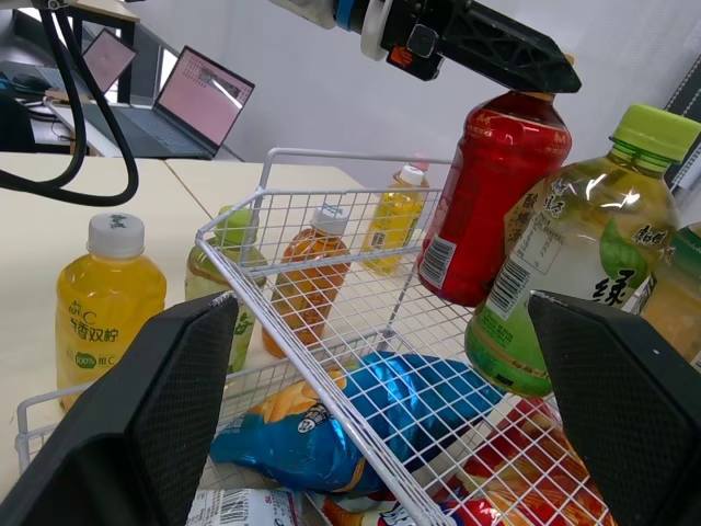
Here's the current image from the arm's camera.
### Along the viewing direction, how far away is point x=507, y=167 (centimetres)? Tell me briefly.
Point x=507, y=167 is at a depth of 22 cm.

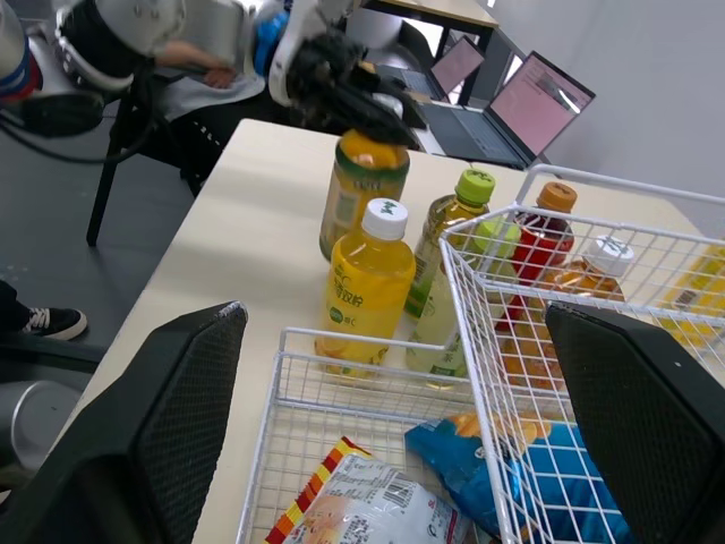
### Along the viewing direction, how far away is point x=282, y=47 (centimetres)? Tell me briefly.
Point x=282, y=47 is at a depth of 33 cm.

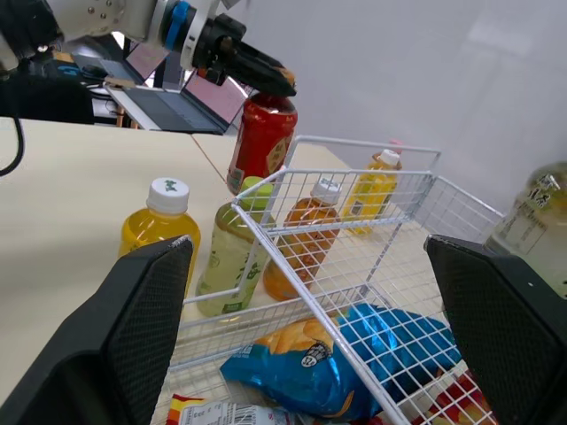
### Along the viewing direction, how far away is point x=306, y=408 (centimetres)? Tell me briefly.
Point x=306, y=408 is at a depth of 24 cm.

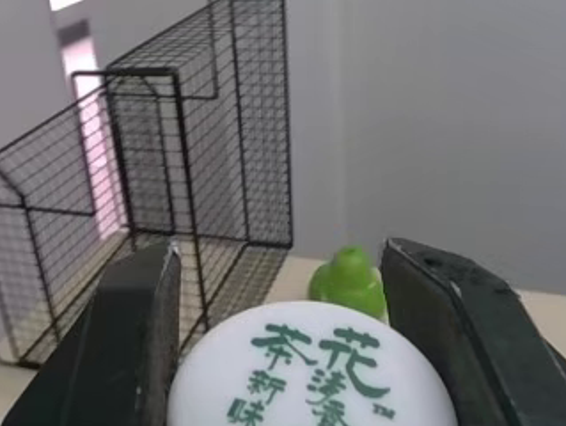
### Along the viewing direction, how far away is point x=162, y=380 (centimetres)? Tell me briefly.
Point x=162, y=380 is at a depth of 7 cm.

